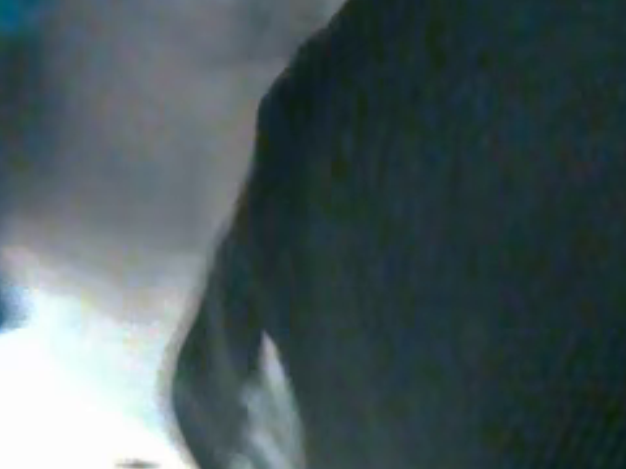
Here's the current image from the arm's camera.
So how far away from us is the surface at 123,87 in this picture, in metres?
0.196 metres.

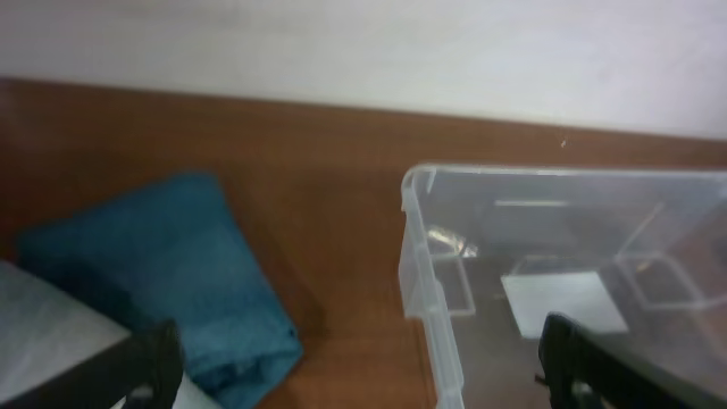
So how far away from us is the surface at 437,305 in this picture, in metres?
0.246 metres.

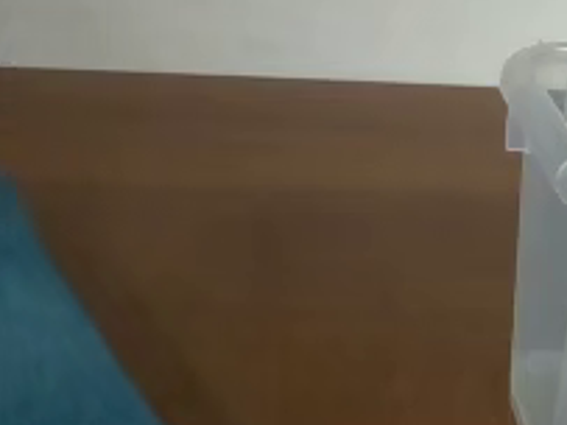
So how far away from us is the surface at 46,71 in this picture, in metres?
0.626 metres.

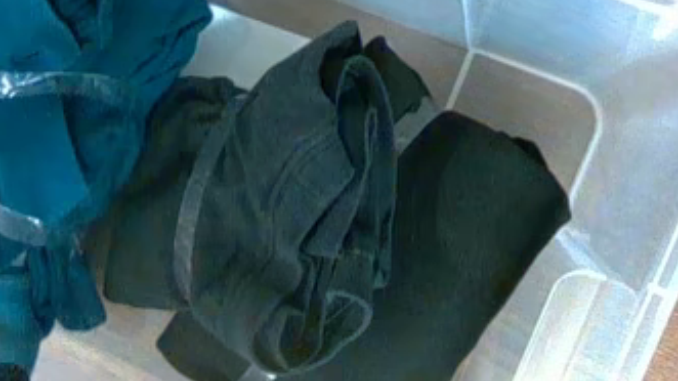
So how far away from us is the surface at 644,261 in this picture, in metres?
0.218 metres.

